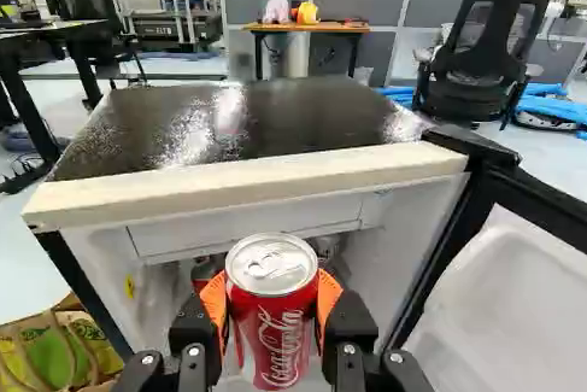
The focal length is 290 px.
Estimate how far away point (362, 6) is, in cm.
259.5
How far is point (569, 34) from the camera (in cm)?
246.8
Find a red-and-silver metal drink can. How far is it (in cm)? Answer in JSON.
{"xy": [270, 265], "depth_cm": 17.4}
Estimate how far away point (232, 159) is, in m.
0.301
